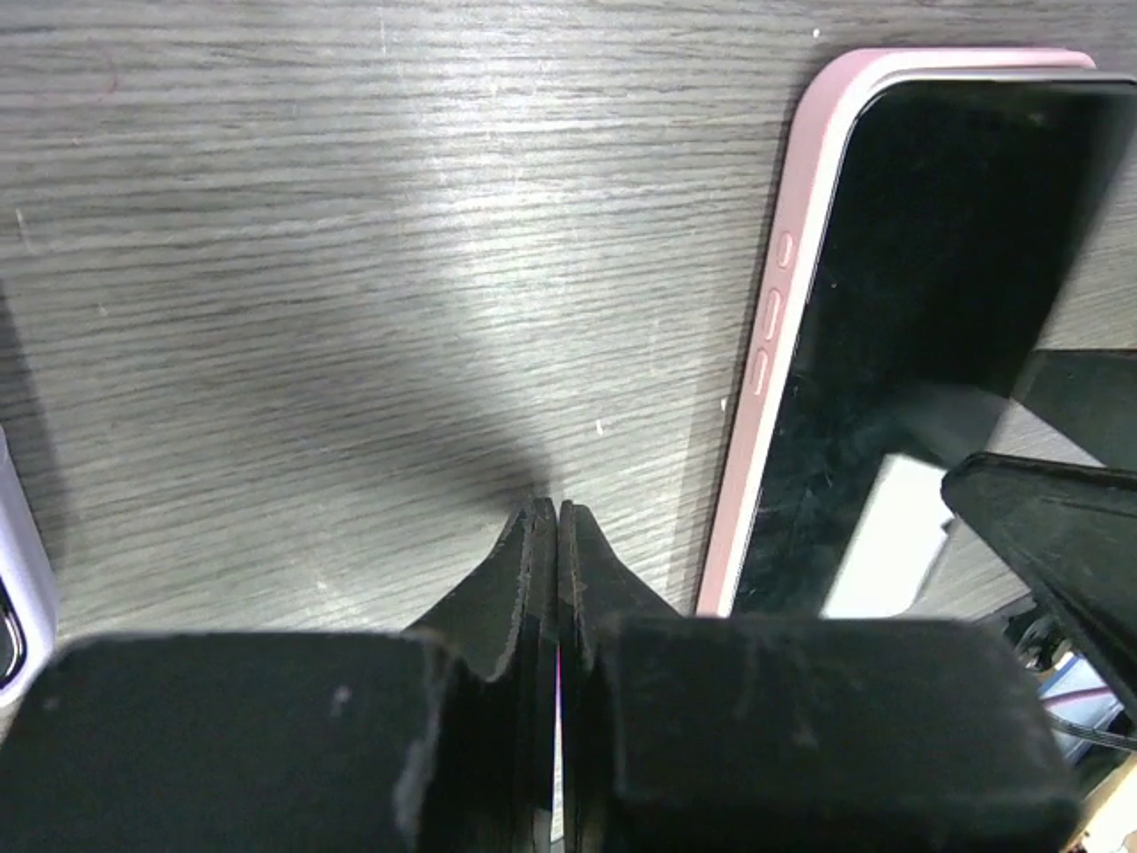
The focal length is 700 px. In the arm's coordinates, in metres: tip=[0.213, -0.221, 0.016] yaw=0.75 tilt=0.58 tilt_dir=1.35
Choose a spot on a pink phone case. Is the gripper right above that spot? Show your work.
Pink phone case: pixel (858, 75)
Spot straight below the gripper: (541, 500)
Gap right in the image ~ 0.058 m
Gap up in the image ~ 0.083 m
Image right, in the arm's axes = (cos(yaw), sin(yaw)) = (cos(0.75), sin(0.75)) = (0.732, 0.682)
Image up, in the arm's axes = (-sin(yaw), cos(yaw)) = (-0.682, 0.732)
Move = gap right * image right + gap up * image up = 0.058 * (0.732, 0.682) + 0.083 * (-0.682, 0.732) = (-0.014, 0.100) m
Target = tip + move = (0.213, -0.221) + (-0.014, 0.100) = (0.199, -0.121) m
Distance to move = sqrt((-0.014)**2 + 0.100**2) = 0.101 m
Lined up (within 0.02 m)? 0.101 >= 0.02, so no
